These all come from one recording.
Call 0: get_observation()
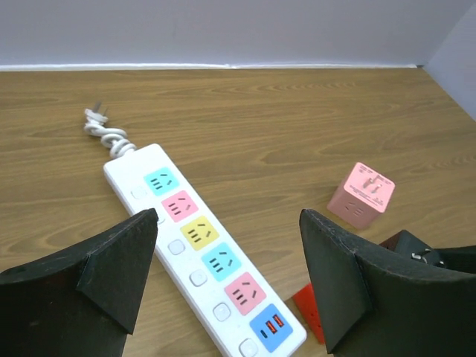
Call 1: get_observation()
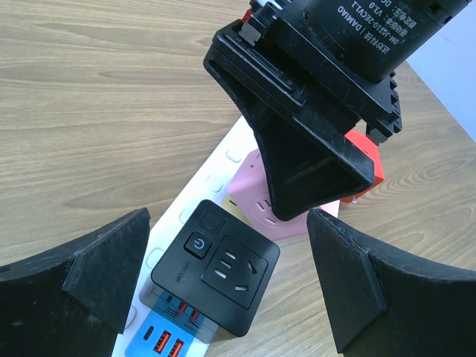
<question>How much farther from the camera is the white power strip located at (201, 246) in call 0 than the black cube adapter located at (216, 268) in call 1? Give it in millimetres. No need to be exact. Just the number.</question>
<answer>165</answer>
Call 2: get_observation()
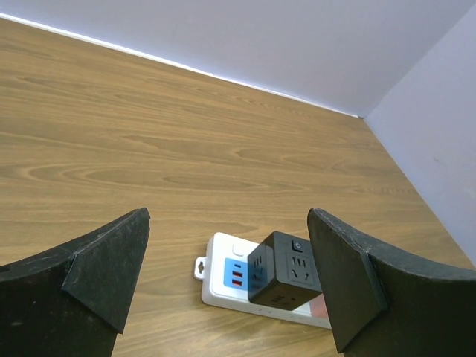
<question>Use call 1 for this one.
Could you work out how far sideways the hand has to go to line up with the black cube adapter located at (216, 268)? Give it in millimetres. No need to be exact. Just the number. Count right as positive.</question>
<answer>-7</answer>
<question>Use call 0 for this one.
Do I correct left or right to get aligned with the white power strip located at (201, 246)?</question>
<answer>left</answer>
